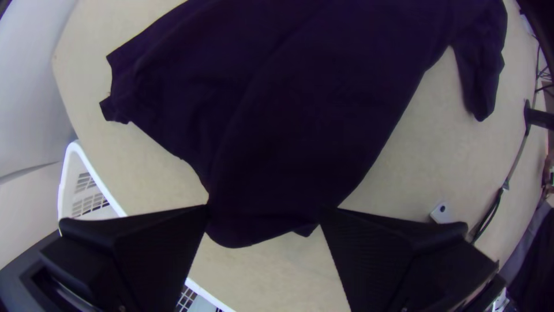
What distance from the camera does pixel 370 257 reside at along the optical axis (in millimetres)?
61

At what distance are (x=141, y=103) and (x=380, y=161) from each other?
208 mm

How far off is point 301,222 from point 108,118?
238 millimetres

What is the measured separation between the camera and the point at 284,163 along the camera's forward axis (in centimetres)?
13.4

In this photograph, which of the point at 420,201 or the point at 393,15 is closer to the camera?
the point at 393,15

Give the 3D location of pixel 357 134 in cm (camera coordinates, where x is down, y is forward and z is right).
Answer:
(-1.6, 11.8, 6.1)

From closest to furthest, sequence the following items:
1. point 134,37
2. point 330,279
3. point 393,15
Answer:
point 393,15 < point 134,37 < point 330,279

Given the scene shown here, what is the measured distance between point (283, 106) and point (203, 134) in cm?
6.5

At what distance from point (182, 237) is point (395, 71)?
6.52 inches

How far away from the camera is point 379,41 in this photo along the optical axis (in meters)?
0.105

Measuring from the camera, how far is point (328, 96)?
114 millimetres

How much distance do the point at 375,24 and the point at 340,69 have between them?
0.170 ft

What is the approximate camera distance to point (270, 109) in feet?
0.401

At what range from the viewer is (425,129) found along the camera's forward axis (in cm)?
14.0

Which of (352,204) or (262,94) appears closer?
(262,94)

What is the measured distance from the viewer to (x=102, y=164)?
0.700 feet

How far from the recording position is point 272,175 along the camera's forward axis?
0.137 metres

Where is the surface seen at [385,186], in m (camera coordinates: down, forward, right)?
(0.025, 0.160, 0.114)

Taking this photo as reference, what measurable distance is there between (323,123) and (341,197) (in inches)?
2.18

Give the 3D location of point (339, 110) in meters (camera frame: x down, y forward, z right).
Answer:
(-0.031, 0.115, 0.047)

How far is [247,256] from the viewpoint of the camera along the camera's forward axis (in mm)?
203

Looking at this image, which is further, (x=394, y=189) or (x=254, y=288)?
(x=254, y=288)

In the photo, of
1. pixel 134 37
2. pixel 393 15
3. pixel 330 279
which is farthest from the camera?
pixel 330 279
